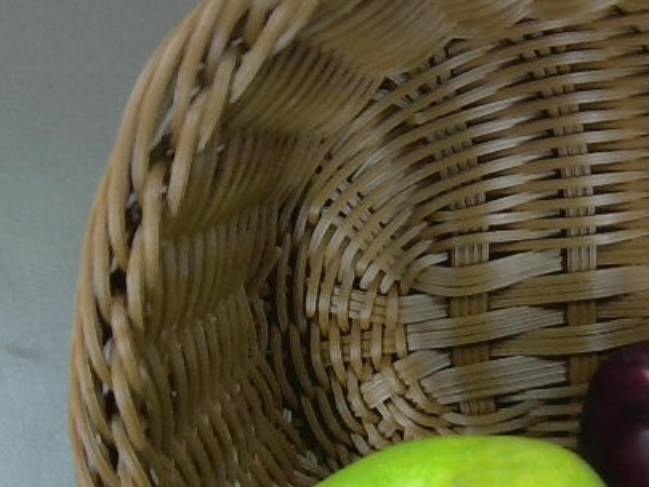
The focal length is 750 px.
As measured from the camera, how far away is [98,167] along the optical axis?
0.22 metres

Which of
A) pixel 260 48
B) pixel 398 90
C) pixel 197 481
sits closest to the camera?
pixel 260 48

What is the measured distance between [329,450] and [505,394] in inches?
2.17

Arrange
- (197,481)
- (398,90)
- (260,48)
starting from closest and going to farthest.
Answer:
(260,48), (197,481), (398,90)

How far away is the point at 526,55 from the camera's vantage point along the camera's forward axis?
7.90 inches

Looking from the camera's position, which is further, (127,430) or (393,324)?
(393,324)

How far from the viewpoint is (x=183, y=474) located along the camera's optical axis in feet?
0.56

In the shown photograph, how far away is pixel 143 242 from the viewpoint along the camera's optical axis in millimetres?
146

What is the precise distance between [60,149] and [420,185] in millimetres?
101

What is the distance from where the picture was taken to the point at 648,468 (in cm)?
16.5

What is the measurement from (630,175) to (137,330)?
0.14 meters

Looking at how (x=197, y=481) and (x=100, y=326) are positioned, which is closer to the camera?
(x=100, y=326)

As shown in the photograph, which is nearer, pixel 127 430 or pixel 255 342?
pixel 127 430

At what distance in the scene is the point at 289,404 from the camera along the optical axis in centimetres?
21.6

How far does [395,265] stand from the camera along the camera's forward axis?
0.21m

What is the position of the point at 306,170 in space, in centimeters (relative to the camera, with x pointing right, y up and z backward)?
(-0.5, 1.9, -20.2)

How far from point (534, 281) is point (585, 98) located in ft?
0.17

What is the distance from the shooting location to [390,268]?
210 millimetres

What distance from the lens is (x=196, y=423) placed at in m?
0.18

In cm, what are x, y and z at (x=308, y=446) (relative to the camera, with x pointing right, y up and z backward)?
(-0.5, -6.0, -21.9)

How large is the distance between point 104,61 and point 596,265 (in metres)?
0.15

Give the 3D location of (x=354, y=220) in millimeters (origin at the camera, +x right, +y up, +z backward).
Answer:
(8, 6, -207)

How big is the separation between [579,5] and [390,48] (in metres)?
0.05
